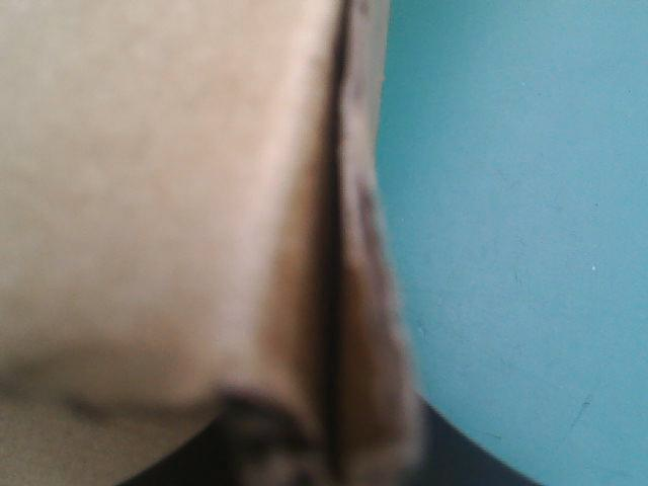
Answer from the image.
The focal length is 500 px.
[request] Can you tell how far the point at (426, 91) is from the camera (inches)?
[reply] 10.3 inches
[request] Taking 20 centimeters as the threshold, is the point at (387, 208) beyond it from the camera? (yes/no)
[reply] yes
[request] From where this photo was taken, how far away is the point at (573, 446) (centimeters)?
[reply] 19.4 centimeters
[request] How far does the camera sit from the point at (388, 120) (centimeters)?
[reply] 25.9 centimeters
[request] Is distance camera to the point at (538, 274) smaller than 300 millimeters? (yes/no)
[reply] yes
